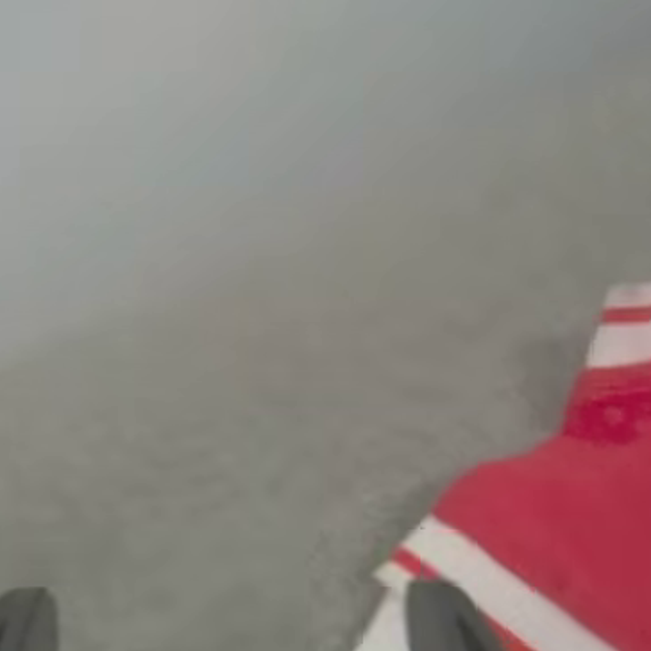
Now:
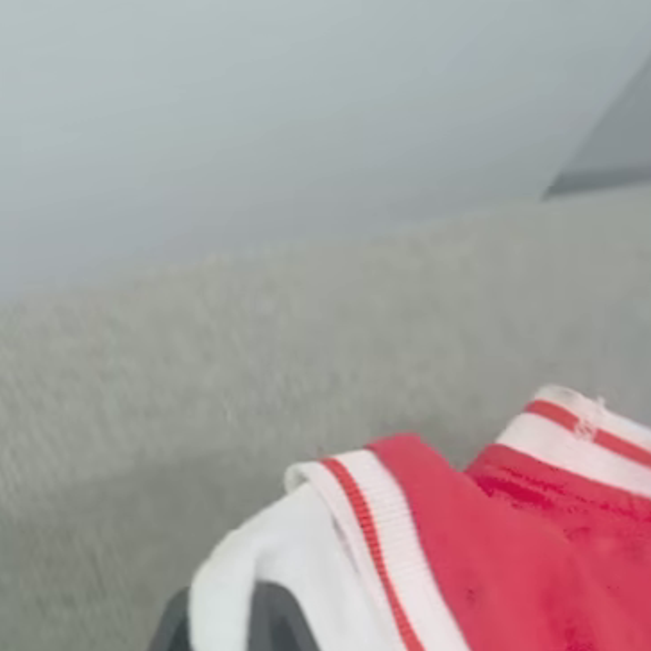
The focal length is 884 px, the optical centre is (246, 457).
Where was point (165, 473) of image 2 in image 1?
[351, 503]
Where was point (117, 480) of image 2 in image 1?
[313, 516]
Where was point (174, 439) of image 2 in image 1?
[354, 477]
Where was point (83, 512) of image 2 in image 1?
[290, 544]
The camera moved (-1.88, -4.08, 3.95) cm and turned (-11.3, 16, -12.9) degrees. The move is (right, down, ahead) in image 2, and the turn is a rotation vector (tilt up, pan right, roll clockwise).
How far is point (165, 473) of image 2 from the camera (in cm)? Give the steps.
In image 1: (351, 503)
Lens distortion: small
Corrected for the turn = (351, 503) rotated by (11.3, -16, 12.9) degrees = (110, 322)
Disparity in y = 322 - 473 = -151 px
Pixels from centre = 322 - 457 = -135 px
Depth = (focal length * move down - pixels from centre * move ahead) / disparity = (884 * (-4.08) - (-135) * 3.95) / (-151) = (-3606.72 - (-533.25)) / (-151) = -3073.47 / (-151) = 20.4 cm
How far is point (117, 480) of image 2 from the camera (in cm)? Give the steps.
In image 1: (313, 516)
Lens distortion: small
Corrected for the turn = (313, 516) rotated by (11.3, -16, 12.9) degrees = (69, 326)
Disparity in y = 326 - 480 = -154 px
Pixels from centre = 326 - 457 = -131 px
Depth = (focal length * move down - pixels from centre * move ahead) / disparity = (884 * (-4.08) - (-131) * 3.95) / (-154) = (-3606.72 - (-517.45)) / (-154) = -3089.27 / (-154) = 20.1 cm
